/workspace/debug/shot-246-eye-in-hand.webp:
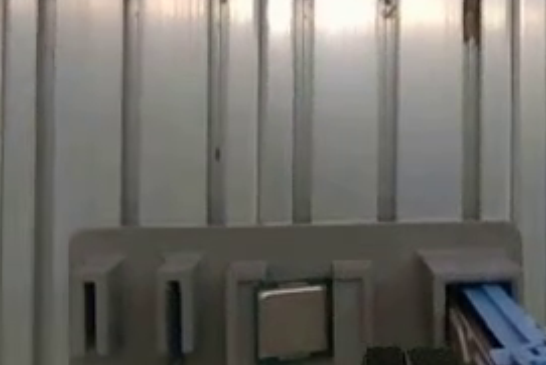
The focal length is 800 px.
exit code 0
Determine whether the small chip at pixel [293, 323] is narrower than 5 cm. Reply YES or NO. YES
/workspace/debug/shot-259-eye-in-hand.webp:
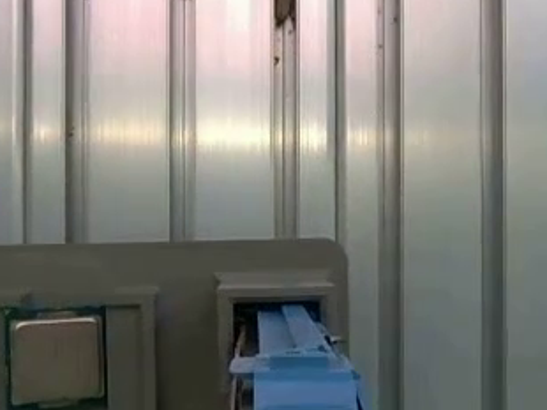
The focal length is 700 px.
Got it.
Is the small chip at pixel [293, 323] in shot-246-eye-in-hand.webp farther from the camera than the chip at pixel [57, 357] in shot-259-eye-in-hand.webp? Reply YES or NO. YES
